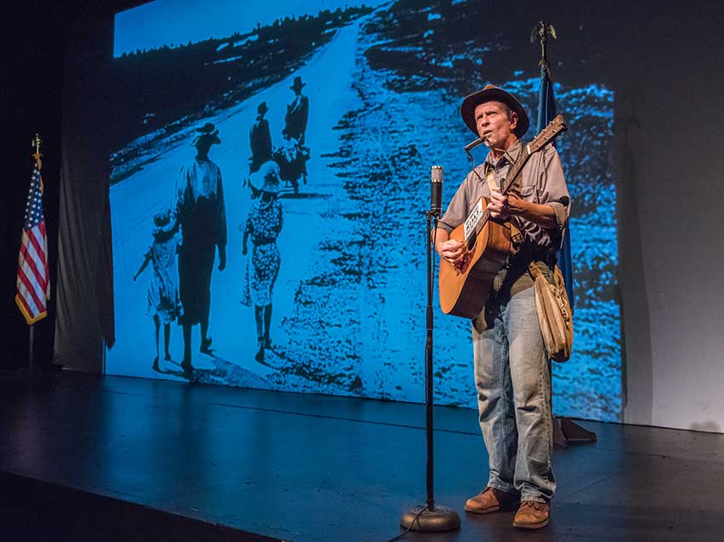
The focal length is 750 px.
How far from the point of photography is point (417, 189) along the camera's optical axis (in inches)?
219

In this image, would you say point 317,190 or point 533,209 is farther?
point 317,190

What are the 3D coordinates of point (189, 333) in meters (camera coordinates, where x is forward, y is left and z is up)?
(7.01, 1.61, -0.59)

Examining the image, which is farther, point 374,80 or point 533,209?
point 374,80

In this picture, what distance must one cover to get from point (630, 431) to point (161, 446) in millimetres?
2682

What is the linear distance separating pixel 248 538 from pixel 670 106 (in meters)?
3.59

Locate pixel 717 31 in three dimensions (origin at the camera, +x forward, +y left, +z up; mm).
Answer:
(4429, -2099, 1414)

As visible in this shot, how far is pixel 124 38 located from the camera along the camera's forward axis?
308 inches

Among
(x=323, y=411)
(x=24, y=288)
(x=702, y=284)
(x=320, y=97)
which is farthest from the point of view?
(x=24, y=288)

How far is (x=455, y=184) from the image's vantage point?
5376 millimetres

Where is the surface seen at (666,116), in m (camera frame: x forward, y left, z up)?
(4.57, -1.85, 0.94)

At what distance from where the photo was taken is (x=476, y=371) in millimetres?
2706

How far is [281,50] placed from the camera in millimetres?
6526

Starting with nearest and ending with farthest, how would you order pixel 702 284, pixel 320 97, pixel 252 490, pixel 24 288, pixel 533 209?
pixel 533 209 < pixel 252 490 < pixel 702 284 < pixel 320 97 < pixel 24 288

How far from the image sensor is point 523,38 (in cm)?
513

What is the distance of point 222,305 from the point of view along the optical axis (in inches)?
267

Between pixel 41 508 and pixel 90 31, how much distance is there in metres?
6.26

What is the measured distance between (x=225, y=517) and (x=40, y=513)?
1.08 metres

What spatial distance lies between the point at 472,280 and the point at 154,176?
18.0ft

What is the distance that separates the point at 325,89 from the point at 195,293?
2.28 meters

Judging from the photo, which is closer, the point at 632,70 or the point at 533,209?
the point at 533,209

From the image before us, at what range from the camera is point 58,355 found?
27.0ft

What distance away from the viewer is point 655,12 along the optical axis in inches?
182
